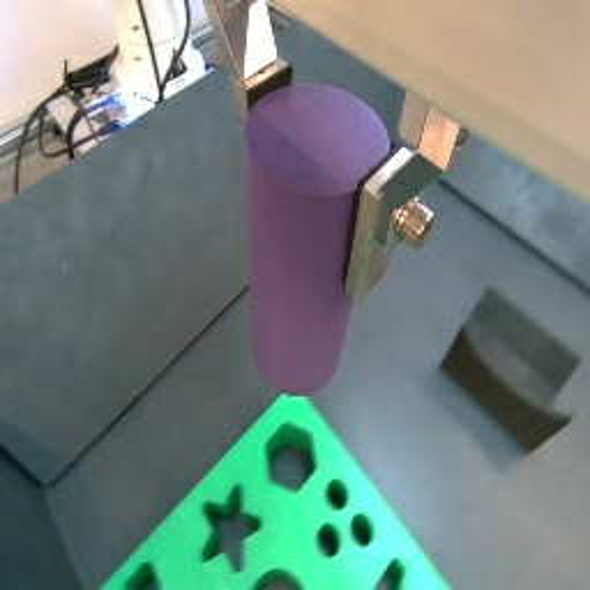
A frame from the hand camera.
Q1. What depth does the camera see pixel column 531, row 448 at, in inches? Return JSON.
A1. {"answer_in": 16.0}

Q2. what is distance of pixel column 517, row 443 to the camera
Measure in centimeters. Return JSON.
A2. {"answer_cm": 41.7}

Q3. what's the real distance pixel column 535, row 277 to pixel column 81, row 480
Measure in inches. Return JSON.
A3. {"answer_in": 24.9}

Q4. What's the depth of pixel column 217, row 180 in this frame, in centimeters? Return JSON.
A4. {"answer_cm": 47.5}

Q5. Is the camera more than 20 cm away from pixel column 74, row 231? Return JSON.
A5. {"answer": true}

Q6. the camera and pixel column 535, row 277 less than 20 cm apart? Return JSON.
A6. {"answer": false}

